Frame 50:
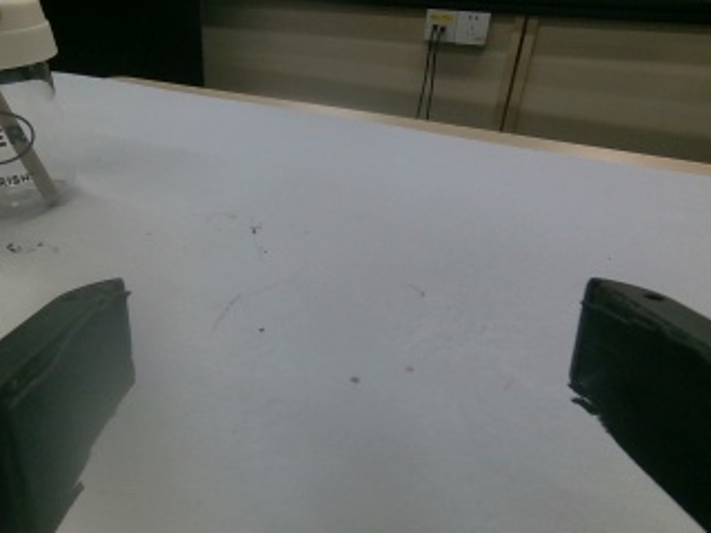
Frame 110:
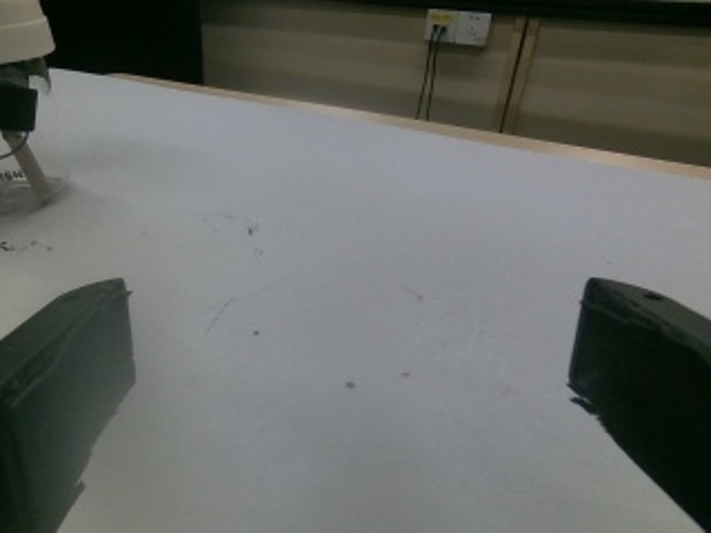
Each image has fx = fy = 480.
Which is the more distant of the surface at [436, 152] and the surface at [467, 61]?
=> the surface at [467, 61]
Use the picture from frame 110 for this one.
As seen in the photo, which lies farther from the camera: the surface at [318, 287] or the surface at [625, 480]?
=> the surface at [318, 287]
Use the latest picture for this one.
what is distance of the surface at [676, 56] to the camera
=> about 127.0cm
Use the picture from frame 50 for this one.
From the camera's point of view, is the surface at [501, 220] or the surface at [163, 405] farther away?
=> the surface at [501, 220]
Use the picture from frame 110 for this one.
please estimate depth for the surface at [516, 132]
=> about 147.8cm
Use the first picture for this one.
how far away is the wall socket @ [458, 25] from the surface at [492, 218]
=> about 126.5cm
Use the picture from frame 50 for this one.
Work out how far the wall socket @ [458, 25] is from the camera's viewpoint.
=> about 136.9cm
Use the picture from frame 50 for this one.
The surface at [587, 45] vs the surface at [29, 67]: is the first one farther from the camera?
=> yep
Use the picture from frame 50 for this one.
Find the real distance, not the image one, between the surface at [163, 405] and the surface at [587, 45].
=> about 147.2cm
